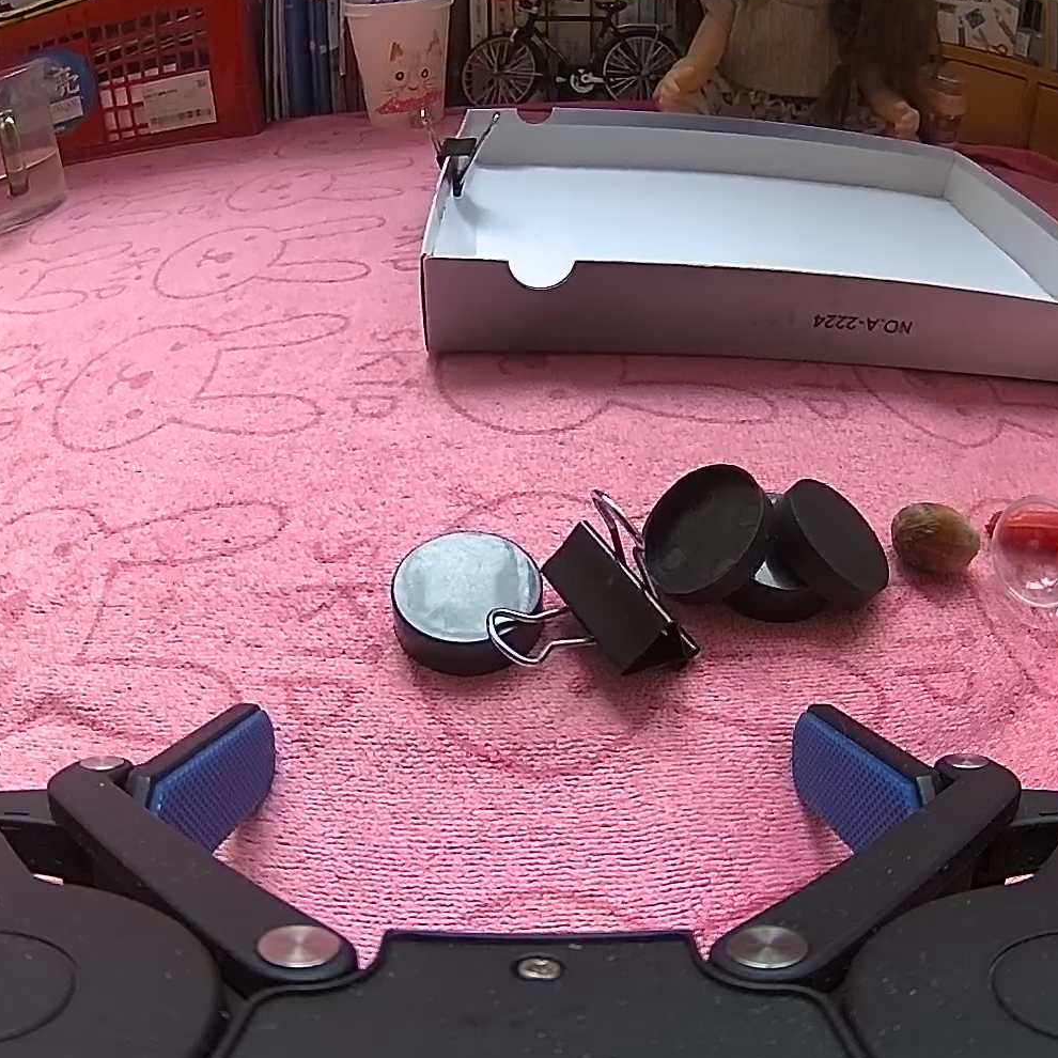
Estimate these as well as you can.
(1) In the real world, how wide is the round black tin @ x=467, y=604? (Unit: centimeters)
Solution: 3.2
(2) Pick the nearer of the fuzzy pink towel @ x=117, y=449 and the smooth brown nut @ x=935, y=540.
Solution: smooth brown nut
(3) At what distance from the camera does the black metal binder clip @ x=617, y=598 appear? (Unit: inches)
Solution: 6.5
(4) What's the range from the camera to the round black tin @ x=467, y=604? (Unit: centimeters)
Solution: 16.9
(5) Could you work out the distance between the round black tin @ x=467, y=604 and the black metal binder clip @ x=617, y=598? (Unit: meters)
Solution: 0.032
